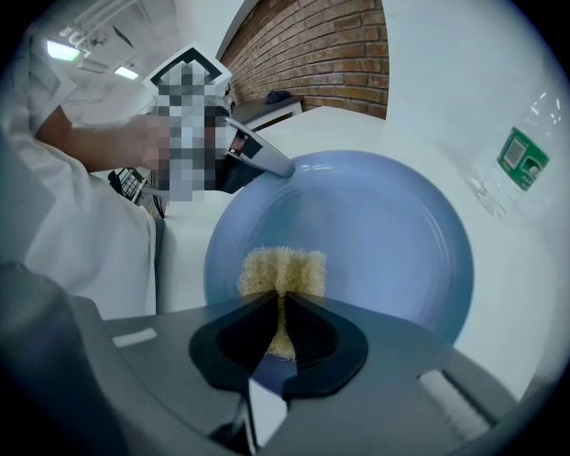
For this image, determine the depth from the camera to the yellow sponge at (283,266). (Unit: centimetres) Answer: 12.1
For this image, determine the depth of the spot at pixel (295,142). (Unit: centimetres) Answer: 28.4
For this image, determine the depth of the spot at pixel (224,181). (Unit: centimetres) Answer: 17.6
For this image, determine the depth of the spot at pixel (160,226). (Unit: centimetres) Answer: 23.7
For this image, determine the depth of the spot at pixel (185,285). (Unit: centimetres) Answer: 16.9
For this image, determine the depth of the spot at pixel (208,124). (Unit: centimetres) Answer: 9.7
